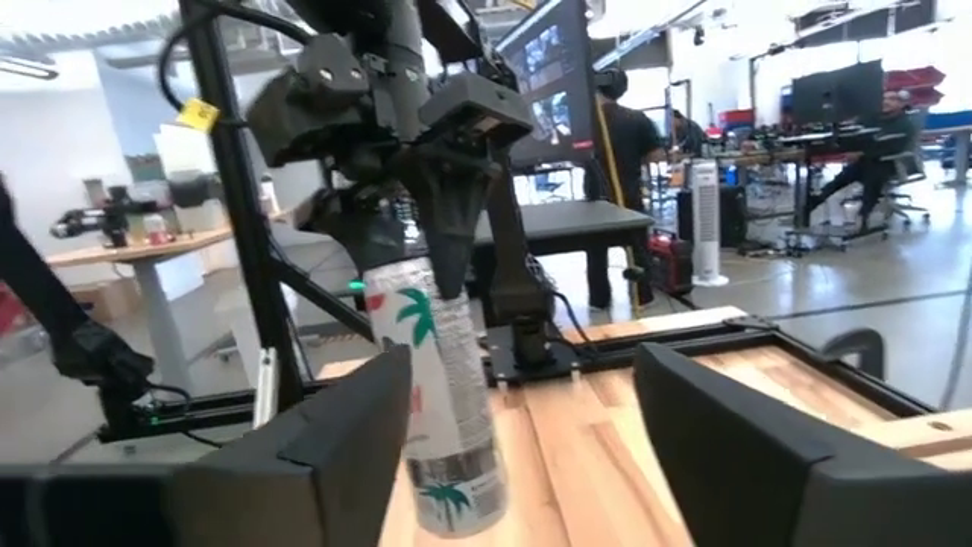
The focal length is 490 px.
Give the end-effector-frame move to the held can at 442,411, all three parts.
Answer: left 0.032 m; down 0.108 m; forward 0.128 m
